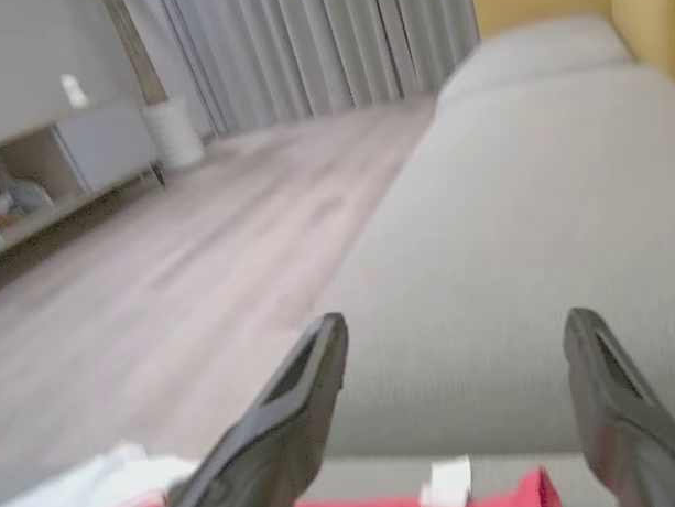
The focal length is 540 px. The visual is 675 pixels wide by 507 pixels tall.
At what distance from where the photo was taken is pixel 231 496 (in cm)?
7.3

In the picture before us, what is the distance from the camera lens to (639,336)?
395 millimetres

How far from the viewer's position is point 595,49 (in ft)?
4.886

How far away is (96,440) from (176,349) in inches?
11.16

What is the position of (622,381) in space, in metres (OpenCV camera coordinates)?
(0.047, 0.021, 0.082)

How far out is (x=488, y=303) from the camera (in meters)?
0.486

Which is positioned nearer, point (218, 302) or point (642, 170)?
point (642, 170)

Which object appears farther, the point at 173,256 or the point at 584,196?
the point at 173,256

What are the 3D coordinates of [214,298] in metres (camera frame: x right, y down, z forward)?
(-0.332, 0.127, 1.604)

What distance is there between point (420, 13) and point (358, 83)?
57.0cm

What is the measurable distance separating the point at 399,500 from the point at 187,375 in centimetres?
104.3

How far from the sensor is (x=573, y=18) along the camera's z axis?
2.131 metres

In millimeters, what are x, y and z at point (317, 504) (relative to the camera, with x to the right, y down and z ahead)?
(-12, 152, 330)

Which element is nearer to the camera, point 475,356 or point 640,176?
point 475,356

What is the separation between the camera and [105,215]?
2870mm

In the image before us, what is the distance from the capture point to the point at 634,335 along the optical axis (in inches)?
15.60

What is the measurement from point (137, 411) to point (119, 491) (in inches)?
33.47

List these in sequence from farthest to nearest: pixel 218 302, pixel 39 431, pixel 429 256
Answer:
pixel 218 302
pixel 39 431
pixel 429 256

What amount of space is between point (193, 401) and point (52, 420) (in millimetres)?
355

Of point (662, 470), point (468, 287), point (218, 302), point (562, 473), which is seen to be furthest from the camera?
point (218, 302)

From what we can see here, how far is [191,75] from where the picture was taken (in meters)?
3.904

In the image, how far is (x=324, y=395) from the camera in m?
0.095

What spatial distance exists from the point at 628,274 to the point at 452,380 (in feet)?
0.605
